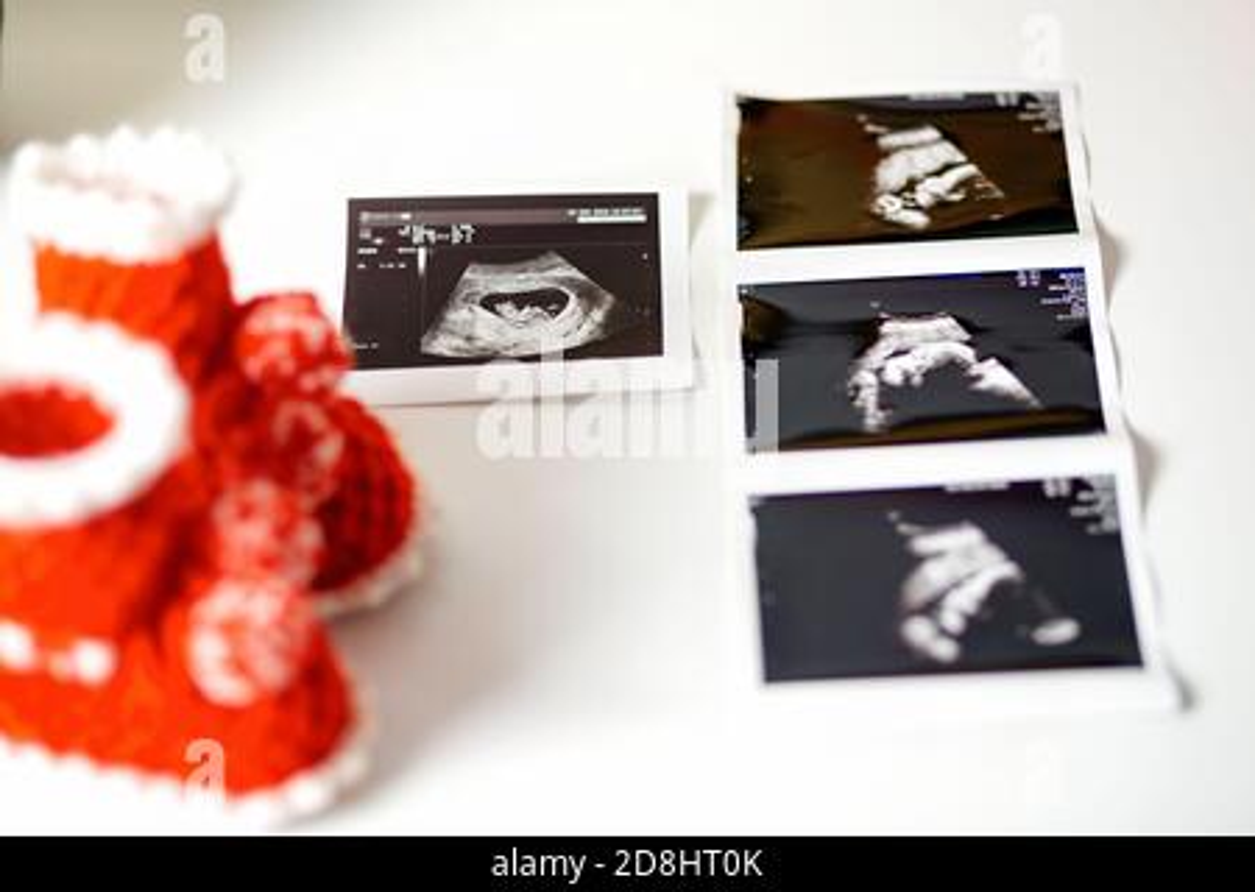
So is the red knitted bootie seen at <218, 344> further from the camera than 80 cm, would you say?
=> no
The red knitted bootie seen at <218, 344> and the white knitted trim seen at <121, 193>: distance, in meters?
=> 0.036 m
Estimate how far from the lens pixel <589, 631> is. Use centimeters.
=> 49.2 cm
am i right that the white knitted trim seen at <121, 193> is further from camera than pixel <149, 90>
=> no
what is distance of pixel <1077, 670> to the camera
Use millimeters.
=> 481 mm
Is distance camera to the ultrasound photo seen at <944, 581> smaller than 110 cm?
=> yes
